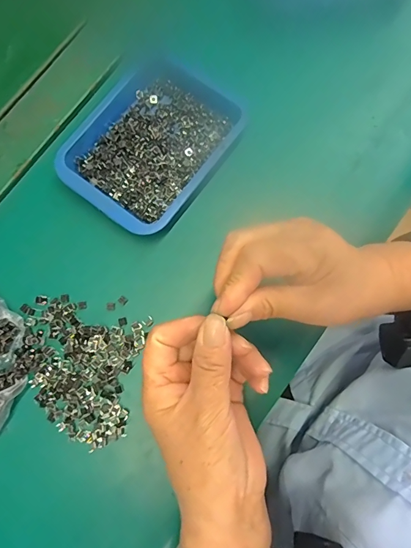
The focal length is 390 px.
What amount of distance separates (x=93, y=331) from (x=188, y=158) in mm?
174

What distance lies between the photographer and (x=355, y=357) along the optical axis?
409mm

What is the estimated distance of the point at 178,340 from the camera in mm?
234

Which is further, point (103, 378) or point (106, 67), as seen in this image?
point (106, 67)

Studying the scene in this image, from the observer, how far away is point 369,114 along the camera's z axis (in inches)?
14.48

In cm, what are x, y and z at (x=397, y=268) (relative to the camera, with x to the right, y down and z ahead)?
(12.6, -0.3, 25.5)

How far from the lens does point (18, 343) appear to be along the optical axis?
1.061 feet

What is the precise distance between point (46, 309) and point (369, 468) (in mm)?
273

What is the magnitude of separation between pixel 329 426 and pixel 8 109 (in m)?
0.41

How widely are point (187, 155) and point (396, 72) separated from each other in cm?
21.7

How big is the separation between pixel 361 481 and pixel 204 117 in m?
0.32

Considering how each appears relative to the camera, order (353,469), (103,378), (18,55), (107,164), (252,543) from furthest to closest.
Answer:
(18,55) > (107,164) > (103,378) > (353,469) > (252,543)

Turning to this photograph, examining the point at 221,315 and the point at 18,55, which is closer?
the point at 221,315

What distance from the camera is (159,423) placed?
0.22 meters

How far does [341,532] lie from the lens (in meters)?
0.23

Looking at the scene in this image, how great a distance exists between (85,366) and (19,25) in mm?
347

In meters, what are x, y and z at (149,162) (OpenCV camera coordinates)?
(-0.051, -0.100, 0.351)

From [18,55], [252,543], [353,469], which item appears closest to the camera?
[252,543]

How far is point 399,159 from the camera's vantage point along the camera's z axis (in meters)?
0.36

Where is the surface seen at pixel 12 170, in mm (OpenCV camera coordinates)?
(-179, -96, 358)

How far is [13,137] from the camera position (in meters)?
0.36

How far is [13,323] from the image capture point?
321mm

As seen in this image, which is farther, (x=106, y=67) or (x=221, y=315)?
(x=106, y=67)
